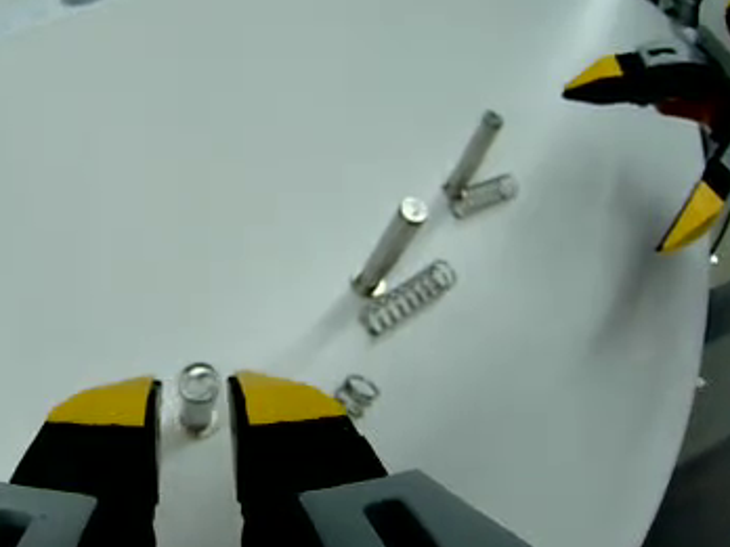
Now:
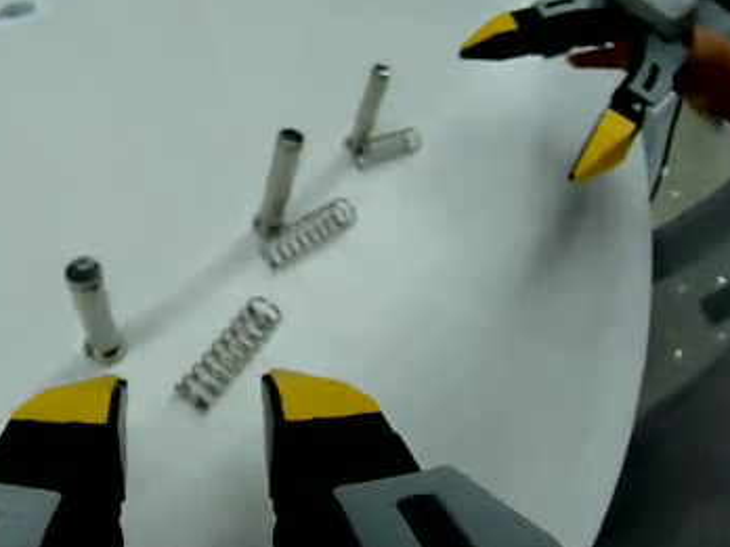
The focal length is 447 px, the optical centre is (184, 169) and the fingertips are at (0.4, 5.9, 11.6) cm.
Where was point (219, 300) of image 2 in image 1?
[316, 372]
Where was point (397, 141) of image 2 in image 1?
[495, 188]
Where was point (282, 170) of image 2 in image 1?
[395, 241]
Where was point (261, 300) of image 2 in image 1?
[358, 378]
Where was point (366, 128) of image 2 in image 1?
[466, 174]
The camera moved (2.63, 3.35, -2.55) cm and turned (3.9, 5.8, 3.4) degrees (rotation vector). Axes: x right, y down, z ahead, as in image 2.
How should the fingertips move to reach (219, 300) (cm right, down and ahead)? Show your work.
Same point in image 1: (316, 372)
Lens distortion: too large to triangulate
Estimated depth ≈ 18.6 cm
Right of the camera ≈ 1.5 cm
Down from the camera ≈ 5.6 cm
From the fingertips = (right, down, depth) − fingertips = (1.5, 5.6, 18.6) − (0.4, 5.9, 11.6) = (1.1, -0.3, 7.0) cm
Between the fingers? no
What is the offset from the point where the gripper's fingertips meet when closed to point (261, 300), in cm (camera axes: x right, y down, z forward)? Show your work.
Same point in image 1: (358, 378)
Lens distortion: too large to triangulate
Estimated depth ≈ 17.6 cm
Right of the camera ≈ 3.1 cm
Down from the camera ≈ 5.4 cm
From the fingertips = (right, down, depth) − fingertips = (3.1, 5.4, 17.6) − (0.4, 5.9, 11.6) = (2.7, -0.5, 6.0) cm
Between the fingers? no
